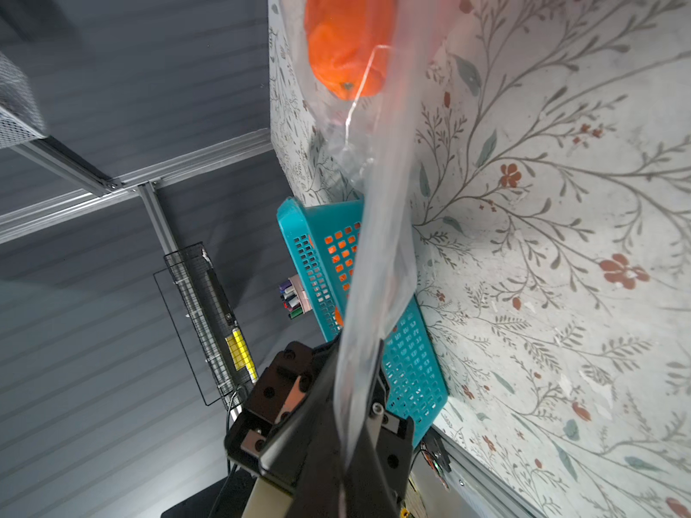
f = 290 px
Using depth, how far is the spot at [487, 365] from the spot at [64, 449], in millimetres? 982mm
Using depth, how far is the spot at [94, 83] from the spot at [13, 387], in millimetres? 712mm
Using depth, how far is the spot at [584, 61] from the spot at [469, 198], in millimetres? 105mm
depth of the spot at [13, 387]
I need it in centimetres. 70.1cm
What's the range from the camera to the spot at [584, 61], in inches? 5.1in
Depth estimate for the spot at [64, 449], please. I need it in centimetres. 71.1cm
